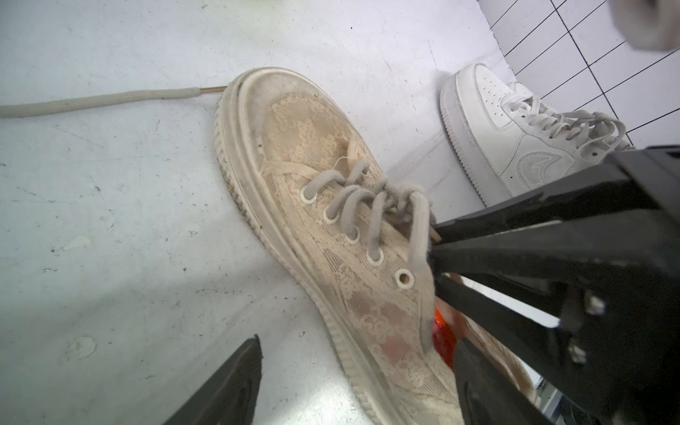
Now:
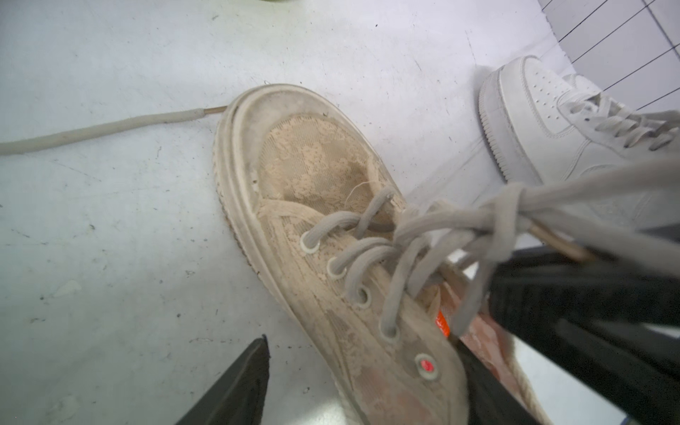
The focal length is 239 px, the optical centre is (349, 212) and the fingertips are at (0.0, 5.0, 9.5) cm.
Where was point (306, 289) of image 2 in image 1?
[306, 233]
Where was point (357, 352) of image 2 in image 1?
[349, 281]
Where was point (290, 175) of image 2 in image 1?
[287, 145]
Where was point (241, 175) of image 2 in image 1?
[247, 140]
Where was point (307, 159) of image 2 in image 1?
[301, 133]
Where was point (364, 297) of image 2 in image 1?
[355, 234]
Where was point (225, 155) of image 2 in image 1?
[231, 123]
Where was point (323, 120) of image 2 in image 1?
[314, 100]
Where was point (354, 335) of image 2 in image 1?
[346, 267]
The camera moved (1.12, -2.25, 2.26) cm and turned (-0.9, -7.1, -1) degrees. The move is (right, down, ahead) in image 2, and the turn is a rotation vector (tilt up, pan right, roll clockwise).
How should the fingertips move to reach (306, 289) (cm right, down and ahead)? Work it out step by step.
Match in image 1: (306, 233)
Lens distortion: small
Corrected for the turn = (306, 233) rotated by (0.9, 7.1, 1) degrees = (336, 228)
Parallax in y = 228 - 289 = -61 px
Pixels from centre = 228 - 212 = 16 px
Depth = (focal length * move down - pixels from centre * move ahead) / parallax = (239 * (-2.25) - 16 * 2.26) / (-61) = (-537.75 - 36.16) / (-61) = -573.91 / (-61) = 9.4 cm
Right of the camera ~ -1.7 cm
Down from the camera ~ 2.8 cm
From the fingertips = (right, down, depth) - fingertips = (-1.7, 2.8, 9.4) - (0.0, 5.0, 9.5) = (-1.7, -2.2, -0.1) cm
Between the fingers? no
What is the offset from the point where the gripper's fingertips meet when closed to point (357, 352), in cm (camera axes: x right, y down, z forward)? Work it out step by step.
Match in image 1: (349, 281)
Lens distortion: small
Corrected for the turn = (349, 281) rotated by (0.9, 7.1, 1) degrees = (378, 278)
Parallax in y = 278 - 352 = -74 px
Pixels from centre = 278 - 212 = 66 px
Depth = (focal length * move down - pixels from centre * move ahead) / parallax = (239 * (-2.25) - 66 * 2.26) / (-74) = (-537.75 - 149.16) / (-74) = -686.91 / (-74) = 9.3 cm
Right of the camera ~ 0.3 cm
Down from the camera ~ 5.1 cm
From the fingertips = (right, down, depth) - fingertips = (0.3, 5.1, 9.3) - (0.0, 5.0, 9.5) = (0.3, 0.1, -0.2) cm
Between the fingers? yes
